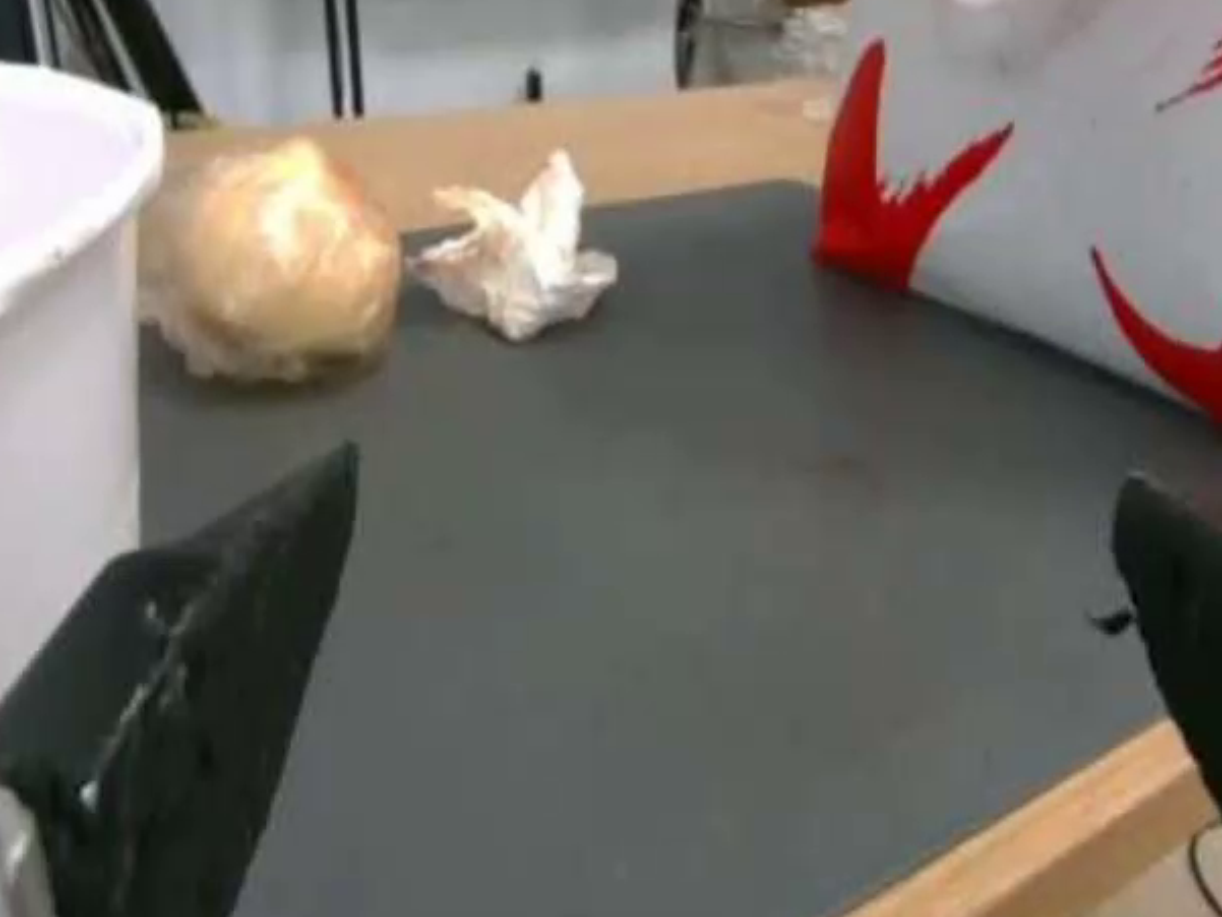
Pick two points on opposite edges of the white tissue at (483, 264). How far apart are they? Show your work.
Real span ≈ 6.8 cm
Opposite edges: (430, 287), (578, 224)
Span in pixels = sqrt((578 - 430)^2 + (287 - 224)^2) = 161 px
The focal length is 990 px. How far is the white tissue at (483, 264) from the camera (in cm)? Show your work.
Depth = focal length * real span / span in pixels = 990 * 6.8 / 161 = 41.8 cm
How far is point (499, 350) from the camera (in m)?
0.397
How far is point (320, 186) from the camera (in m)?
0.351
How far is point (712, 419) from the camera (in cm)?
36.1
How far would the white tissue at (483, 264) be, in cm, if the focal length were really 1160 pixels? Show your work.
Depth = focal length * real span / span in pixels = 1160 * 6.8 / 161 = 49.0 cm
